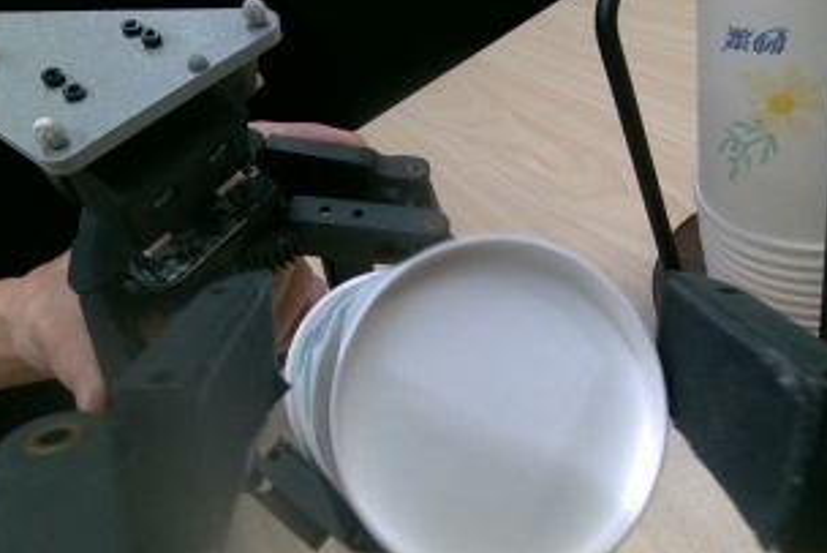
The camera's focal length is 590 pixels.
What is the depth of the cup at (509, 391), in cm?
9.0
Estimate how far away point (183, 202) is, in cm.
16.6
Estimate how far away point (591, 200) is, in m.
0.302
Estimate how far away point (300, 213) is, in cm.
18.1
